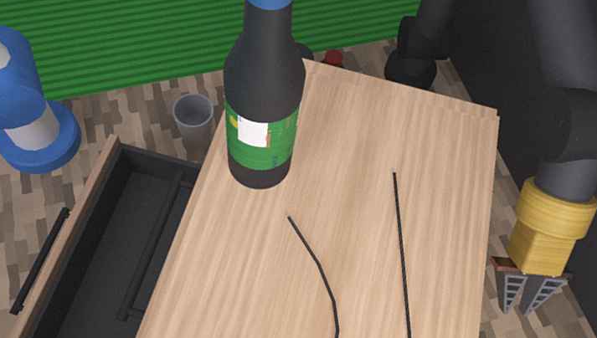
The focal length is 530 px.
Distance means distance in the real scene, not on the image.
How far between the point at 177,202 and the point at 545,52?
0.569 meters

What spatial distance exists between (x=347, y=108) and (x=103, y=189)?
41.1 centimetres

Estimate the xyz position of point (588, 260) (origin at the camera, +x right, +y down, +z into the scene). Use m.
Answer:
(0.445, 0.141, 0.808)

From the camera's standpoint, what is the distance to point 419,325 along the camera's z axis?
1.460ft

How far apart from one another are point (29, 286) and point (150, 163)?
0.793 feet

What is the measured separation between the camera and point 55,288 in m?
0.690

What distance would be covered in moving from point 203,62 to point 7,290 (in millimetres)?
1438

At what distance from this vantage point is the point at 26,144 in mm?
828

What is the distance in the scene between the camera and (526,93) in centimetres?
86.4

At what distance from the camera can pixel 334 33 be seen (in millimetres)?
2212

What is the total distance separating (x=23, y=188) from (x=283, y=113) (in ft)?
2.108

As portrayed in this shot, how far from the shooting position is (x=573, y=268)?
843mm

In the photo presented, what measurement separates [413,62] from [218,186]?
58.5cm

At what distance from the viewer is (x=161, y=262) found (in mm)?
797

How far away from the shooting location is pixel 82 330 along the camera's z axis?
2.431 ft

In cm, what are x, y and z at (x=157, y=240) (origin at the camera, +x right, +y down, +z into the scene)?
(-14.1, 7.2, 52.3)

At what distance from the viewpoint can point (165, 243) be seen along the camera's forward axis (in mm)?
811

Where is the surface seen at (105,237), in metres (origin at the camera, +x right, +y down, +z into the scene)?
(-0.299, 0.105, 0.807)
